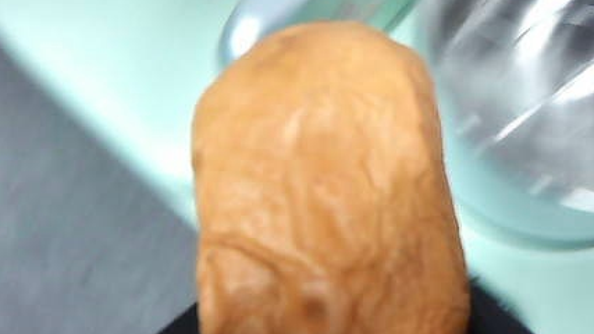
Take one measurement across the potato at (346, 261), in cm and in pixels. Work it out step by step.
True span ≈ 4.3 cm
Edges: (197, 274), (462, 251)
Apparent span = √((462 - 197)² + (274 - 251)²) = 266 px
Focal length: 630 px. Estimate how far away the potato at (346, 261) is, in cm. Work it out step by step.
Depth = focal length · true span / apparent span = 630 · 4.3 / 266 = 10.2 cm
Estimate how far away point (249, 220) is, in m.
0.099
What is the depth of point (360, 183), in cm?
9.9
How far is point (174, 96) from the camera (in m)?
0.291
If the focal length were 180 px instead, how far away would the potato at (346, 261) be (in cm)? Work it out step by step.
Depth = focal length · true span / apparent span = 180 · 4.3 / 266 = 2.9 cm
